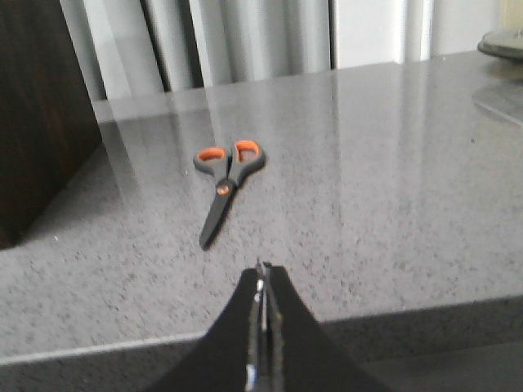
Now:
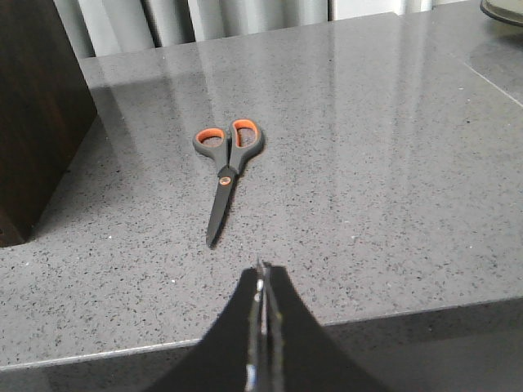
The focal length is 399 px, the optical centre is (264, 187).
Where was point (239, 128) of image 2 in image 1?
[240, 148]
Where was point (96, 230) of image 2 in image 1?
[86, 236]
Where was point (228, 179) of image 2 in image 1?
[226, 188]
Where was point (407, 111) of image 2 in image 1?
[410, 134]
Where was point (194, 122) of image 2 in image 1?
[196, 146]
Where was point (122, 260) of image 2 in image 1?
[109, 262]
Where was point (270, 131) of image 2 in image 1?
[271, 151]
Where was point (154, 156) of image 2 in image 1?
[153, 174]
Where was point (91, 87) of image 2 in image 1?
[99, 121]
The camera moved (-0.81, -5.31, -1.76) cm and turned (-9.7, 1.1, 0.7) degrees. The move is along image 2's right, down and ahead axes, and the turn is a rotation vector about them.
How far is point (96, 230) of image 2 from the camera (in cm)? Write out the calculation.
In image 1: (86, 236)
Lens distortion: small
With the camera's turn undone = (86, 236) rotated by (9.7, -1.1, -0.7) degrees = (78, 171)
Shift in y = 171 - 230 = -59 px
Pixels from centre = 171 - 187 = -16 px
Depth = (focal length · move down - pixels from centre · move ahead) / shift = (399 · (-5.31) - (-16) · (-1.76)) / (-59) = (-2118.69 - 28.16) / (-59) = -2146.85 / (-59) = 36.4 cm
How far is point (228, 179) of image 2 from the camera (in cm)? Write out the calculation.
In image 1: (226, 188)
Lens distortion: small
With the camera's turn undone = (226, 188) rotated by (9.7, -1.1, -0.7) degrees = (217, 120)
Shift in y = 120 - 179 = -59 px
Pixels from centre = 120 - 187 = -67 px
Depth = (focal length · move down - pixels from centre · move ahead) / shift = (399 · (-5.31) - (-67) · (-1.76)) / (-59) = (-2118.69 - 117.92) / (-59) = -2236.61 / (-59) = 37.9 cm
